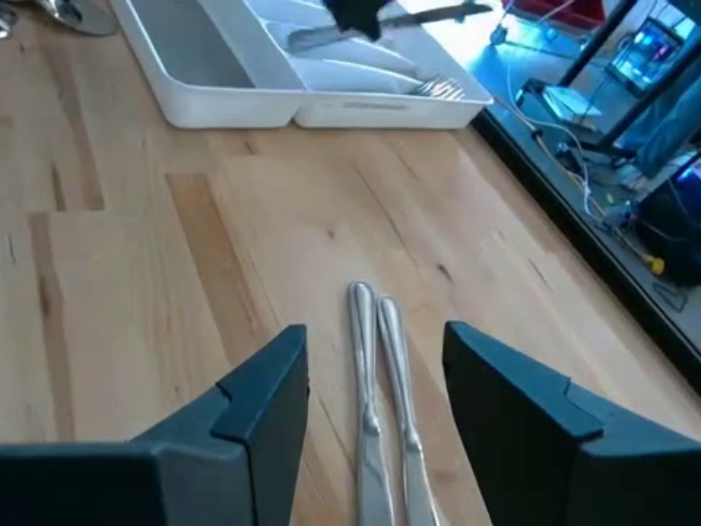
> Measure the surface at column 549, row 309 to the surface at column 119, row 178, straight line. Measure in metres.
Approx. 0.37 m.
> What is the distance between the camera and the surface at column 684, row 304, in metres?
Approx. 2.31 m.
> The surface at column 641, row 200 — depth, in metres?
Approx. 2.49 m.
